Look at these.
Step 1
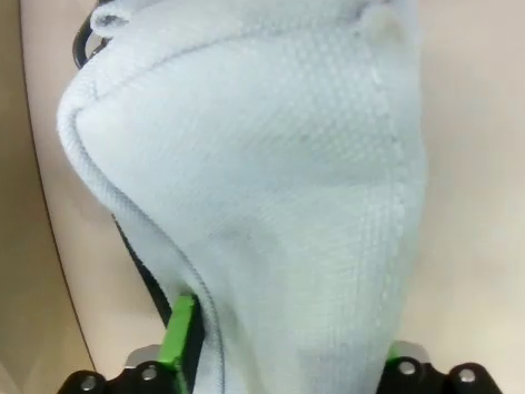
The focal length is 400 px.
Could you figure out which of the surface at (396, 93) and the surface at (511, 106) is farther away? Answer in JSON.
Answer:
{"result": "surface at (511, 106)"}
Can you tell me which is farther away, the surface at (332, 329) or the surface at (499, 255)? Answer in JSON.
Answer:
{"result": "surface at (499, 255)"}
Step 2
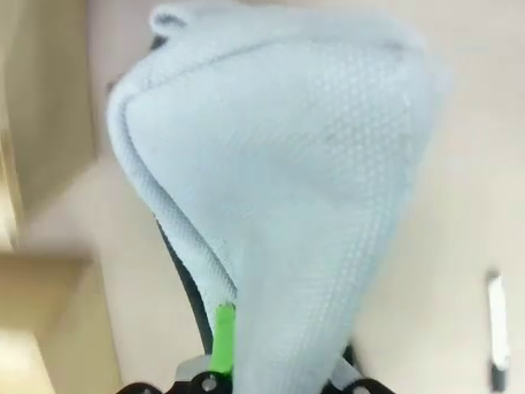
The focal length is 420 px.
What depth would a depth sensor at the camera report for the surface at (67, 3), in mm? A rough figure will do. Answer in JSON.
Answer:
{"result_mm": 151}
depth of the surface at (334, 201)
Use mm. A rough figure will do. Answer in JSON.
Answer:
{"result_mm": 83}
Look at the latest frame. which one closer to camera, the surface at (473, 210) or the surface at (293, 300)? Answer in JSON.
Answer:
{"result": "surface at (293, 300)"}
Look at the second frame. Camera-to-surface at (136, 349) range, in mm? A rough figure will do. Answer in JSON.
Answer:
{"result_mm": 262}
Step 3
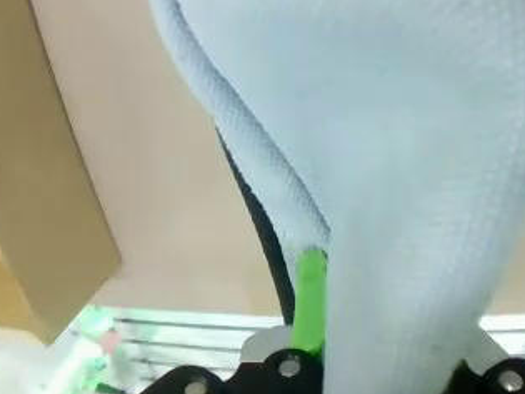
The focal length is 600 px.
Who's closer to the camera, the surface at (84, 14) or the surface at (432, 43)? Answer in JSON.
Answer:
{"result": "surface at (432, 43)"}
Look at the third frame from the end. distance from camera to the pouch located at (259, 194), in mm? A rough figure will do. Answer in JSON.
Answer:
{"result_mm": 99}
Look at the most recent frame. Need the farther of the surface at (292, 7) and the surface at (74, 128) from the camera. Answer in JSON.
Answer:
{"result": "surface at (74, 128)"}
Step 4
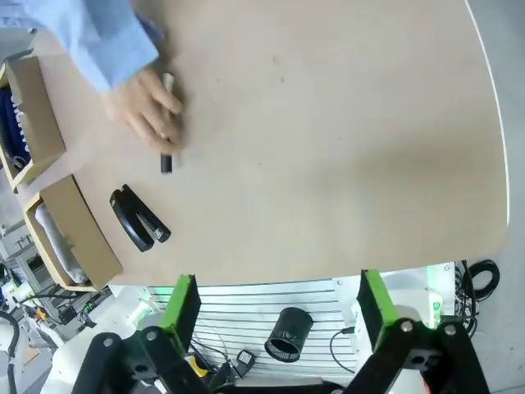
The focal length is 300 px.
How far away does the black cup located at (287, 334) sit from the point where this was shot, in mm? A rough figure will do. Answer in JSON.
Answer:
{"result_mm": 581}
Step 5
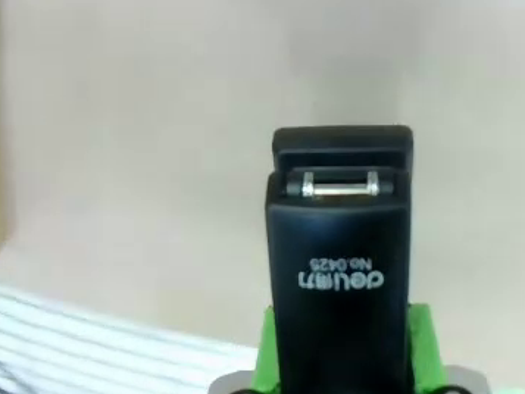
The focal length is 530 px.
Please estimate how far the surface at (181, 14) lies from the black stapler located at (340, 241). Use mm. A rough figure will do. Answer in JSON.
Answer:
{"result_mm": 139}
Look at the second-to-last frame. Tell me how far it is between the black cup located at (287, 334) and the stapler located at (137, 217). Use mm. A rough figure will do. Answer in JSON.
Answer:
{"result_mm": 383}
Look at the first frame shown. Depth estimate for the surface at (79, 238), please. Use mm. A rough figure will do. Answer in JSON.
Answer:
{"result_mm": 155}
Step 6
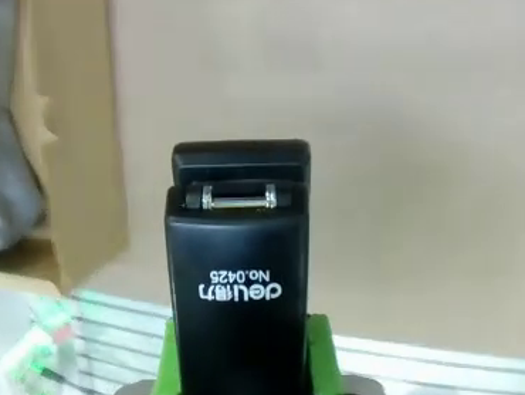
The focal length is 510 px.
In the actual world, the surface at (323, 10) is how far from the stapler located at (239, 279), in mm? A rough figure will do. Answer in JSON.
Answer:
{"result_mm": 243}
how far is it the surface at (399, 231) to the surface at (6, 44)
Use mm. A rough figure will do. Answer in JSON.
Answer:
{"result_mm": 310}
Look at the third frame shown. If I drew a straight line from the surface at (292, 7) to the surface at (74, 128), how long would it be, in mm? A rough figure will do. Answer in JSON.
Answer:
{"result_mm": 291}
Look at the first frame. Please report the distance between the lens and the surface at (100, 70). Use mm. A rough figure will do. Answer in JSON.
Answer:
{"result_mm": 96}
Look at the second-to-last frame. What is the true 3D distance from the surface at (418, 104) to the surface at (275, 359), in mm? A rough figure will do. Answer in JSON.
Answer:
{"result_mm": 132}
